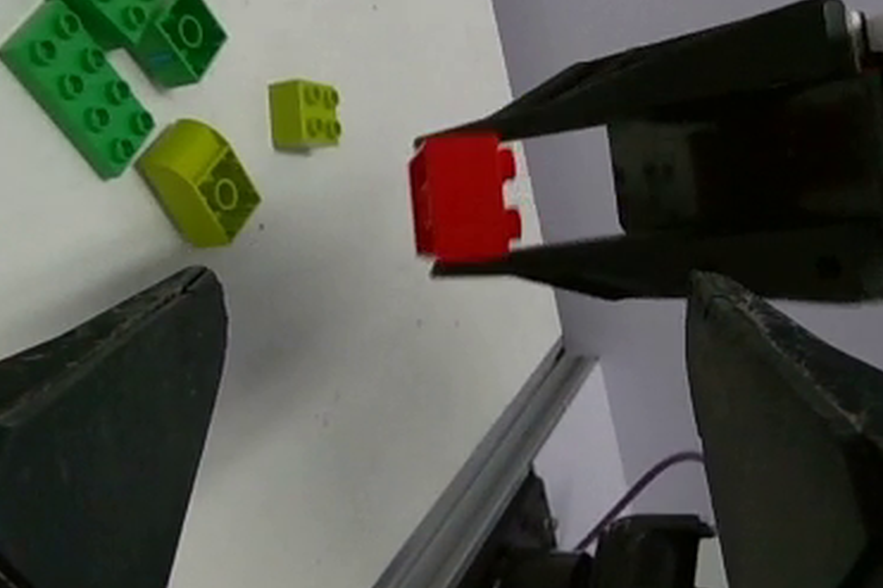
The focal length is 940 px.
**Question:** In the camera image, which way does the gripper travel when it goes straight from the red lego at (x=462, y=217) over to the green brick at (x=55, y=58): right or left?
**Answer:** left

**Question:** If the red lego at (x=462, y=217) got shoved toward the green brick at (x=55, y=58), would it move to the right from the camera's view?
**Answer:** no

